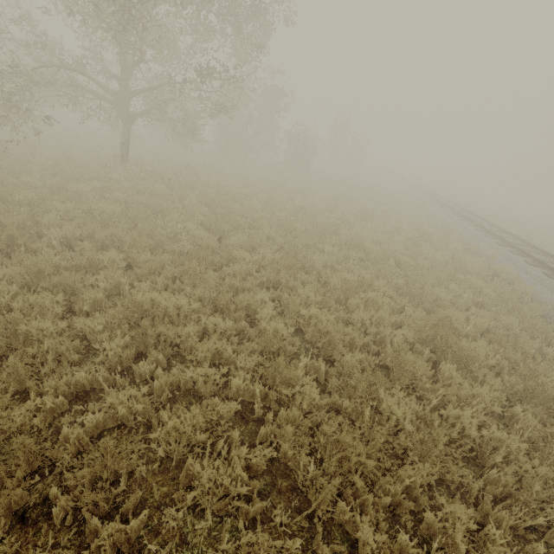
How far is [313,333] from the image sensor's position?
17.5 ft

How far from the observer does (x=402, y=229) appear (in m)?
13.0

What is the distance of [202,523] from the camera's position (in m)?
2.62

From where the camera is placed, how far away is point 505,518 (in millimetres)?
3004

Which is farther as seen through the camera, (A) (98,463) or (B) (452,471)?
(B) (452,471)

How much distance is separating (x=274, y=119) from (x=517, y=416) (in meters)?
25.9

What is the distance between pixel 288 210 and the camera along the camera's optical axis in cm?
1259

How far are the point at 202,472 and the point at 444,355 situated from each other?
492 centimetres

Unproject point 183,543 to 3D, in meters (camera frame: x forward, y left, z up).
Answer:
(2.54, 0.86, -2.44)

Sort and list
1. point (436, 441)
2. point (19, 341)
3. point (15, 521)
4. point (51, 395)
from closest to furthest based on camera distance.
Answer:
point (15, 521) < point (51, 395) < point (436, 441) < point (19, 341)

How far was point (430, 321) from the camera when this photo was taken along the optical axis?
5.64m

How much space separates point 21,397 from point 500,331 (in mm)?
8950

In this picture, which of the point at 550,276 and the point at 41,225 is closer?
the point at 41,225

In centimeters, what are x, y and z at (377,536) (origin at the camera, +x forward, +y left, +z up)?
(259, -94, -242)

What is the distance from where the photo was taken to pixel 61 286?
5.02m

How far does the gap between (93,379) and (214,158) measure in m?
21.8

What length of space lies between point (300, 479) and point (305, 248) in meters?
6.38

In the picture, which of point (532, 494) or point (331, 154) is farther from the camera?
point (331, 154)

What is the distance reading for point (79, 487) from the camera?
2559 millimetres

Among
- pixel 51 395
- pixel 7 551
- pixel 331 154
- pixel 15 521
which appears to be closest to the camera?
pixel 7 551

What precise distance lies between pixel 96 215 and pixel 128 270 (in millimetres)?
2960

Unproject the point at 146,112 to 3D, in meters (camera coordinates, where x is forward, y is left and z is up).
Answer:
(14.09, 6.63, 8.35)
